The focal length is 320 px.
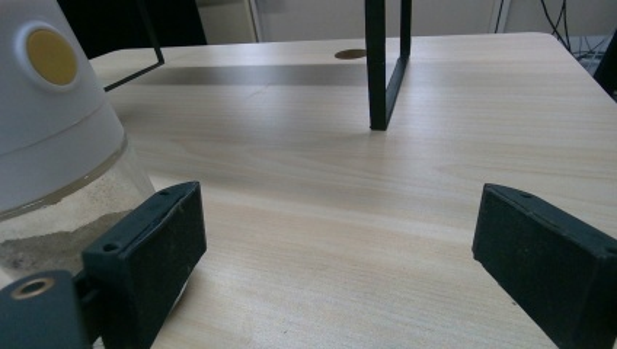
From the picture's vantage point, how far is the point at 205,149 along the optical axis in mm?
311

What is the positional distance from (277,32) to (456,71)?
4.514 feet

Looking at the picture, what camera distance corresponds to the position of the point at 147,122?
0.383 metres

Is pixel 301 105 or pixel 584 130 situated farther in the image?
pixel 301 105

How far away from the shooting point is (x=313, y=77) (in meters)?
0.443

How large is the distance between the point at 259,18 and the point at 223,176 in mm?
1571

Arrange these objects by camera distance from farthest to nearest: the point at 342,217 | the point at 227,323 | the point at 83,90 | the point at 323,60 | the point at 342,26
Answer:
the point at 342,26, the point at 323,60, the point at 342,217, the point at 227,323, the point at 83,90

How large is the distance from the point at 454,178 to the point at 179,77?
0.459 meters

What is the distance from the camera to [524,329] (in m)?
0.143

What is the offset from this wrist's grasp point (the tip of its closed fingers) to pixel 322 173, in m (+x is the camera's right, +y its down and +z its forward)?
(0.003, -0.007, 0.143)

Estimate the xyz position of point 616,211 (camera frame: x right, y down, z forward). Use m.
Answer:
(0.190, 0.023, 0.194)

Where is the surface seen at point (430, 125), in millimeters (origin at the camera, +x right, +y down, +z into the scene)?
(116, -46, 300)

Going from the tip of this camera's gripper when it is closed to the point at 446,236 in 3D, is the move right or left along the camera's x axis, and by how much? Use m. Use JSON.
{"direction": "right", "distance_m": 0.075}

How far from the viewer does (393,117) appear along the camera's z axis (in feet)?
1.062

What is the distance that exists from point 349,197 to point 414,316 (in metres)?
0.094

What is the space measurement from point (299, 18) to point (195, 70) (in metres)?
1.128

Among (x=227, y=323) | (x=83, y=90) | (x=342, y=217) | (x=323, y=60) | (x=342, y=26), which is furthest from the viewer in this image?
(x=342, y=26)

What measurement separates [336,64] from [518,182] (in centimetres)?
32.7

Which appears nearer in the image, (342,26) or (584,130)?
(584,130)

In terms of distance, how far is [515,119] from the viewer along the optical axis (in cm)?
29.8

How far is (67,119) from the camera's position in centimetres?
10.7

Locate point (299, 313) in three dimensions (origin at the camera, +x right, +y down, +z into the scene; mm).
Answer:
(-5, 71, 162)

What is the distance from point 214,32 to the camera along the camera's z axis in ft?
5.963

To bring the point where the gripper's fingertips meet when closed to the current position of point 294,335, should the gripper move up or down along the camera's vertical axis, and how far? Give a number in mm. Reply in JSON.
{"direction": "down", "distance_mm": 72}

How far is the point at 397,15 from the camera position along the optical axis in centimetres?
130.1

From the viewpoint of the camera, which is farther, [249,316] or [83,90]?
[249,316]

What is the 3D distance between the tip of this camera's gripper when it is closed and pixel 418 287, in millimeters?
90
